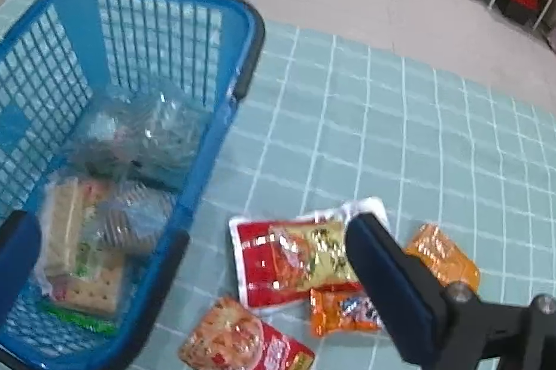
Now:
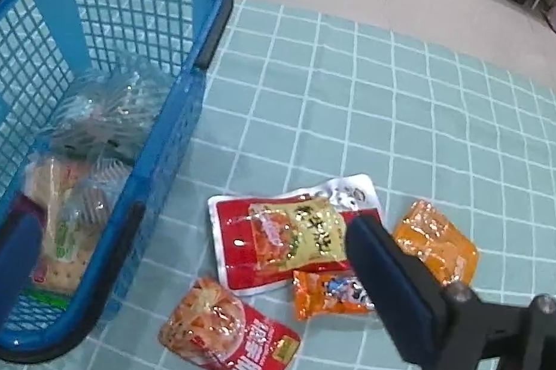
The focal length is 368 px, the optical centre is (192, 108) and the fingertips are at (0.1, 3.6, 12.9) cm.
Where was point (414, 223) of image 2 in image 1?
[422, 245]
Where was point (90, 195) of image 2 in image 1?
[113, 216]
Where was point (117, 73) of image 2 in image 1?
[140, 93]
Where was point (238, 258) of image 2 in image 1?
[258, 278]
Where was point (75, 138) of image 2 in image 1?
[97, 157]
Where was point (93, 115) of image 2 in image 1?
[118, 136]
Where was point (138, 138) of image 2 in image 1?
[164, 160]
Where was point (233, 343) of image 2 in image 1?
[252, 360]
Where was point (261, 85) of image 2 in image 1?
[279, 108]
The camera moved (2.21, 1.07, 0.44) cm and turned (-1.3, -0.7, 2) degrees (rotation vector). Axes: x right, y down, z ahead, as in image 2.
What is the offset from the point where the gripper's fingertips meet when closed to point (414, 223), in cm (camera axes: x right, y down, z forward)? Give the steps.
In image 1: (422, 245)
Lens distortion: too large to triangulate
Estimated depth ≈ 23.9 cm
Right of the camera ≈ 17.3 cm
Down from the camera ≈ 9.0 cm
From the fingertips = (right, down, depth) - fingertips = (17.3, 9.0, 23.9) - (0.1, 3.6, 12.9) = (17.2, 5.4, 11.0) cm
Is that point where the fingertips would close? no
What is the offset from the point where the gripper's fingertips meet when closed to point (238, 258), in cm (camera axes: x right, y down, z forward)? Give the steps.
In image 1: (258, 278)
Lens distortion: too large to triangulate
Estimated depth ≈ 23.2 cm
Right of the camera ≈ 3.1 cm
Down from the camera ≈ 10.1 cm
From the fingertips = (right, down, depth) - fingertips = (3.1, 10.1, 23.2) - (0.1, 3.6, 12.9) = (3.0, 6.5, 10.3) cm
Is that point where the fingertips would close? no
